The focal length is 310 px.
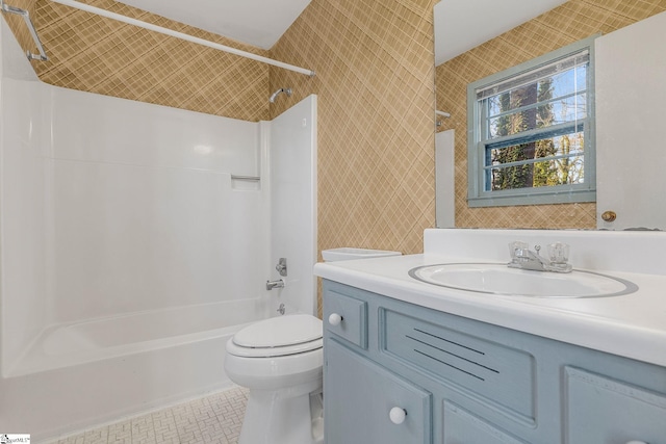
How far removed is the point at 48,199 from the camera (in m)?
1.89

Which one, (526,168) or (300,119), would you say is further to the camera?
(300,119)

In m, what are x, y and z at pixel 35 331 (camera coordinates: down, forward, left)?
(0.59, 1.71, 1.61)

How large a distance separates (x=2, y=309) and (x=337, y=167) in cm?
165

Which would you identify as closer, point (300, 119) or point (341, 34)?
point (341, 34)

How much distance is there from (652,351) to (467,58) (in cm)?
114

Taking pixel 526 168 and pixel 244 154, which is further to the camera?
pixel 244 154

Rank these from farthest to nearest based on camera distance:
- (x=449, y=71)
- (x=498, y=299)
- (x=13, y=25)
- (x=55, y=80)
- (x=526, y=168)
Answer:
(x=55, y=80)
(x=13, y=25)
(x=449, y=71)
(x=526, y=168)
(x=498, y=299)

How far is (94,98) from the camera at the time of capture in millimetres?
2039

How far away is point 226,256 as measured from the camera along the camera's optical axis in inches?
97.4

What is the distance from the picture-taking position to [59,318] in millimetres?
1904

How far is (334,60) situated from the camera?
184 cm

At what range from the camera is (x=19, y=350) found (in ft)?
4.97

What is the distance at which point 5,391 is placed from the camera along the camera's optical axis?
1.36 meters

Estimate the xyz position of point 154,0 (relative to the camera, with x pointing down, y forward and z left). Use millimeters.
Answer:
(-1453, 2061, 1170)

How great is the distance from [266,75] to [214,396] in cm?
244

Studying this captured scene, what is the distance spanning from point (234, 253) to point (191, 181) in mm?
634

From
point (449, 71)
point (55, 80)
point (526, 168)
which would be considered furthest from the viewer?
point (55, 80)

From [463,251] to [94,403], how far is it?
194 cm

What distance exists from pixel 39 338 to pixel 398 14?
8.20ft

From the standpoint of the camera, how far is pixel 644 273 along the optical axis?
0.78 meters

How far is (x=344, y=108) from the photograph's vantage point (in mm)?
1764

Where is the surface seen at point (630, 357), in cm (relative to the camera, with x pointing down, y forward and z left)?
(17, 39, -37)
